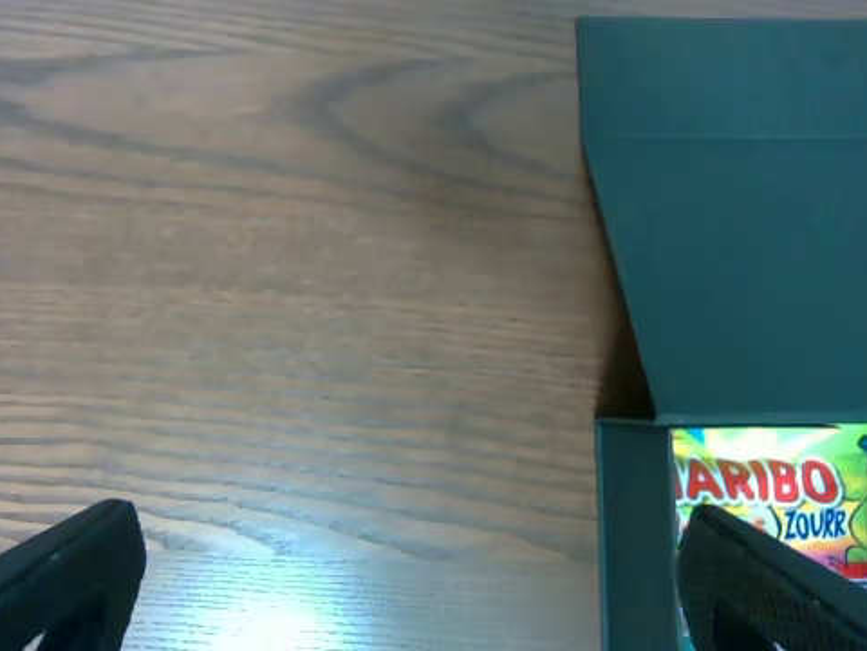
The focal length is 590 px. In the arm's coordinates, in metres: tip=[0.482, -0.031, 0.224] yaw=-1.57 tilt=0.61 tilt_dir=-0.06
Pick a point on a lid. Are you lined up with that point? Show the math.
Lid: at (792, 232)
Where the gripper would land if lowered straight down: (389, 451)
Error right in the image ≈ 0.213 m
Error up in the image ≈ 0.118 m
Image right, in the arm's axes = (cos(yaw), sin(yaw)) = (cos(-1.57), sin(-1.57)) = (0.001, -1.000)
Image up, in the arm's axes = (-sin(yaw), cos(yaw)) = (1.000, 0.001)
Move = error right · image right + error up · image up = 0.213 · (0.001, -1.000) + 0.118 · (1.000, 0.001) = (0.118, -0.213) m
Target = tip + move = (0.482, -0.031) + (0.118, -0.213) = (0.600, -0.244) m
Distance to move = √(0.118² + (-0.213)²) = 0.244 m
Lined up (within 0.02 m)? 0.244 ≥ 0.02, so no
